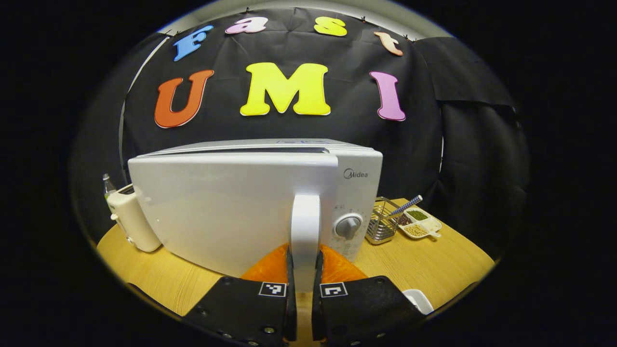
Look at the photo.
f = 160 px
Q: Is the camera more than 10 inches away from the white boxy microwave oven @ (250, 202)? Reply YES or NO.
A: NO.
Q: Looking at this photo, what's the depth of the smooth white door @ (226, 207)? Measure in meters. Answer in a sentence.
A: Measured from the camera, the smooth white door @ (226, 207) is 0.120 meters away.
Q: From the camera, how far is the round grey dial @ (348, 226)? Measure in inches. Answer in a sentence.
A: The round grey dial @ (348, 226) lies at roughly 7.5 inches from the camera.
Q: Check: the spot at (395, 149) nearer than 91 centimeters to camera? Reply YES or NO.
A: YES.
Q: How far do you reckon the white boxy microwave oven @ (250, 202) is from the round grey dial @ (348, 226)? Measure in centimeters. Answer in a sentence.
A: Measured point to point, the white boxy microwave oven @ (250, 202) and the round grey dial @ (348, 226) are 13.5 centimeters apart.
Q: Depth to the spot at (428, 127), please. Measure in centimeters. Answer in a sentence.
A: Measured from the camera, the spot at (428, 127) is 58.9 centimeters away.
